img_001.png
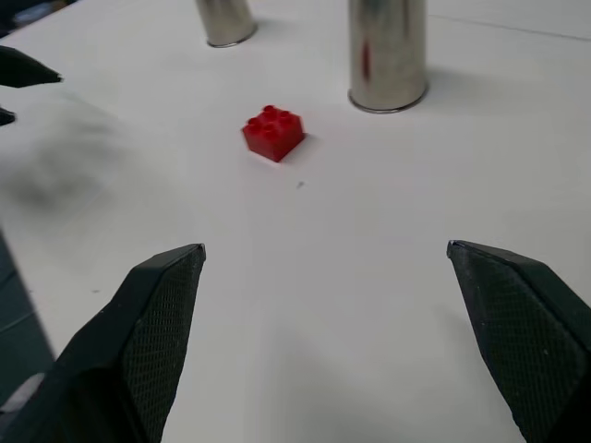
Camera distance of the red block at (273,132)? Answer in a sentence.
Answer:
The red block at (273,132) sits about 0.243 m away.
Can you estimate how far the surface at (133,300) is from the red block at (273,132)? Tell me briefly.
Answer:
About 0.192 m.
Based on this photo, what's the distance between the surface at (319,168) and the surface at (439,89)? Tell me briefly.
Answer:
Estimated: 0.109 m.
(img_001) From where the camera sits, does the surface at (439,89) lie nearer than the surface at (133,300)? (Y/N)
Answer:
N
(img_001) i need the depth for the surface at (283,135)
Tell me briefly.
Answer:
About 0.244 m from the camera.
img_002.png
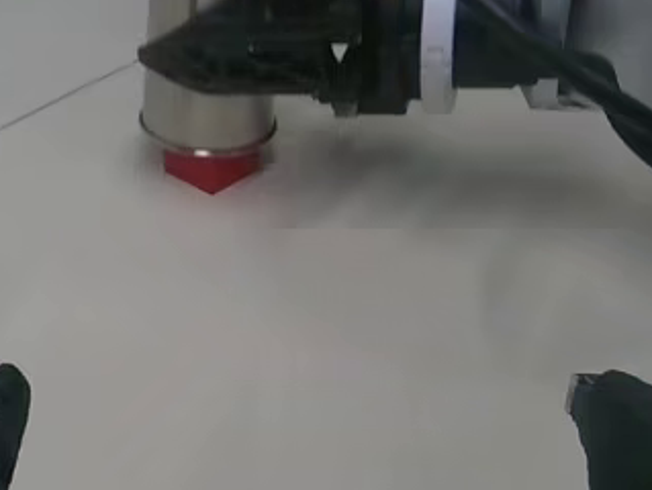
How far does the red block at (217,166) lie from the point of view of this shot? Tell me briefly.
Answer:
Roughly 0.347 m.
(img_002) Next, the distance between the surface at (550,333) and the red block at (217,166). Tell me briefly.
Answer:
Close to 0.152 m.
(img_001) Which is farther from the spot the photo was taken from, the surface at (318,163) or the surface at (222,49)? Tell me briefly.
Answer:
Farther: the surface at (222,49)
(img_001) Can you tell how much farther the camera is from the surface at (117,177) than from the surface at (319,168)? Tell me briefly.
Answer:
0.048 m, approximately.
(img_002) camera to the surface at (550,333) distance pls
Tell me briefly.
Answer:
0.287 m from the camera.
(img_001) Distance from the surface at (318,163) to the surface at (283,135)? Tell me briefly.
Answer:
0.031 m
